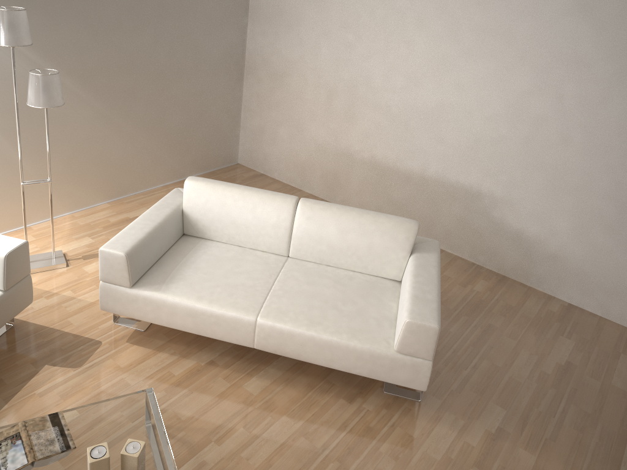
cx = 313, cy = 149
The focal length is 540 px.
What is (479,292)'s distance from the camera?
12.6ft

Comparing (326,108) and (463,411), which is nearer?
(463,411)

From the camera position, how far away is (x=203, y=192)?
3314 mm

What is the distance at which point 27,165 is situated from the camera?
12.7 ft

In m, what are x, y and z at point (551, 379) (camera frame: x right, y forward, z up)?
(1.37, 3.08, -1.32)

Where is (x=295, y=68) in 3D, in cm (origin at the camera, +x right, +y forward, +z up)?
(-17, 497, 75)

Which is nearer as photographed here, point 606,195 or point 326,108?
point 606,195

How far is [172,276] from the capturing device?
2929 mm

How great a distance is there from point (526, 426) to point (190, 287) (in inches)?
73.6

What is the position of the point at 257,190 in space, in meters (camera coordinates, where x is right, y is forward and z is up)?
(-0.34, 3.29, -0.25)

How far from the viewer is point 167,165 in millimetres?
4921

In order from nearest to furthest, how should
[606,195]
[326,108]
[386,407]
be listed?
[386,407], [606,195], [326,108]

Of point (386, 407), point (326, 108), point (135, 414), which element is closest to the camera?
point (135, 414)

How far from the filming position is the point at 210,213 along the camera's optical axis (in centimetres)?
330

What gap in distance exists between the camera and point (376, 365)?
262 centimetres

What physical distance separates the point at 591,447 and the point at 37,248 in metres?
3.57

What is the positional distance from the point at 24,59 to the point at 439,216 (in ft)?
10.8

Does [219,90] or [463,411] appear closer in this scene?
[463,411]

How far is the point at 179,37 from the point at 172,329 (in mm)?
2531

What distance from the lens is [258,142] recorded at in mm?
5451

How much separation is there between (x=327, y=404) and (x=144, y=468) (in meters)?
1.02

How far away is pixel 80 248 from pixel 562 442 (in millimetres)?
3198

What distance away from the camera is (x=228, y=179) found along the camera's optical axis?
525cm
